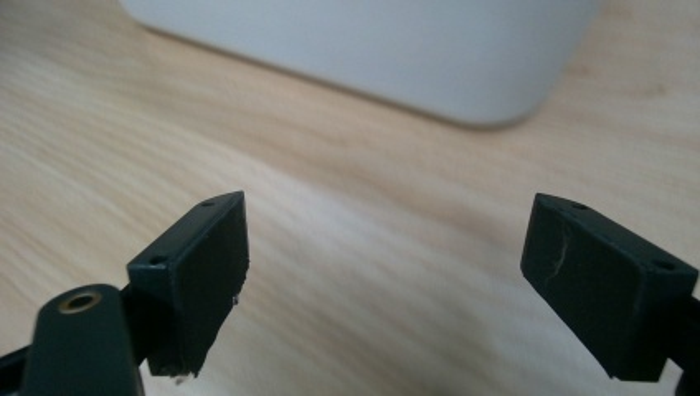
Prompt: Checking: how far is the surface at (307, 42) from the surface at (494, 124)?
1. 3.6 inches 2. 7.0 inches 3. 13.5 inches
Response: 1.

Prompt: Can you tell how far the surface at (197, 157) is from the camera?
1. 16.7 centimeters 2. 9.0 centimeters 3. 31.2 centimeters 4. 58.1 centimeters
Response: 1.

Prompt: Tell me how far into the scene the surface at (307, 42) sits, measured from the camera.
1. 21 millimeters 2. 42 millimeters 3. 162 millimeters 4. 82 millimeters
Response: 3.

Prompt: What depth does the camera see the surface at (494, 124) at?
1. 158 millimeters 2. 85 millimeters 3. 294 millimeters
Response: 1.

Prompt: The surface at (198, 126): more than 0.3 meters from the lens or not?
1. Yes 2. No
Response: 2.

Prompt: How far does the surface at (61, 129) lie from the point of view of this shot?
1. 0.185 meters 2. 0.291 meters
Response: 1.

